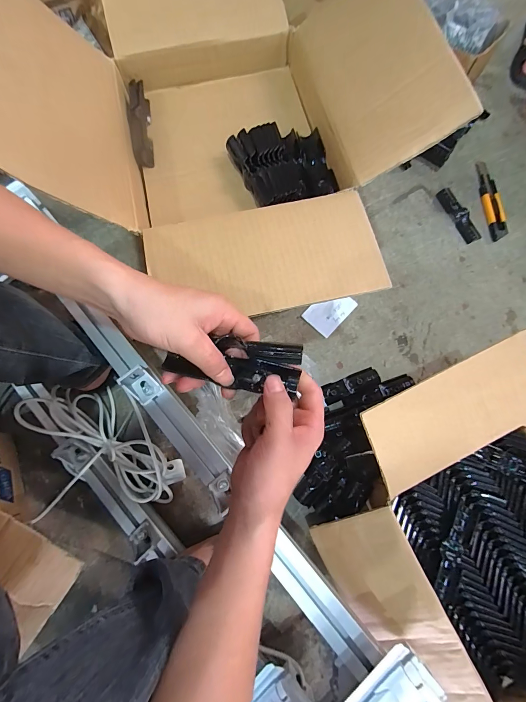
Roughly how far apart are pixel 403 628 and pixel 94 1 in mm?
1027

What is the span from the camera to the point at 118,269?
257 millimetres

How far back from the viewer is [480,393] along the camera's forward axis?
0.424 metres

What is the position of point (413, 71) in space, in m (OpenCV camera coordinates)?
(0.174, -0.323, 0.371)

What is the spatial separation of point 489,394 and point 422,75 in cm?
39.6

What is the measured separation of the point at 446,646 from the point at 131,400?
574 mm

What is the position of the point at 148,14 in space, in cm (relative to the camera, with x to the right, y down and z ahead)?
(-16.4, -48.2, 46.0)

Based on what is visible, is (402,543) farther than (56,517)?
No

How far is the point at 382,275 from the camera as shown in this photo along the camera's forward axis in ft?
1.173

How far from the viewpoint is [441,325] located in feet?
2.073

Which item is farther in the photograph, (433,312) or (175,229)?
(433,312)

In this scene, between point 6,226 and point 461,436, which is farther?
point 461,436

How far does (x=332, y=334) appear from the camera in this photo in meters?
0.632

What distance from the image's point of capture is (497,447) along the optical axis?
1.638 ft

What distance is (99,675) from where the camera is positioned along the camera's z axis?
222mm

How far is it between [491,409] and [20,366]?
0.584 meters

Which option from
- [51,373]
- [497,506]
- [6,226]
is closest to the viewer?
[6,226]

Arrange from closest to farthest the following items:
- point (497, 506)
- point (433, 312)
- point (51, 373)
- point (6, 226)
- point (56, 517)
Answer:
point (6, 226), point (51, 373), point (497, 506), point (56, 517), point (433, 312)

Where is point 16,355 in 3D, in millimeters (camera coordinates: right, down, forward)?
(-258, 4, 335)

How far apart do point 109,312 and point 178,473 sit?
1.146 feet

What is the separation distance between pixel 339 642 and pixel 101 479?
41.4cm

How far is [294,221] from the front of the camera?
0.378 metres

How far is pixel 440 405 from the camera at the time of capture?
41.1cm
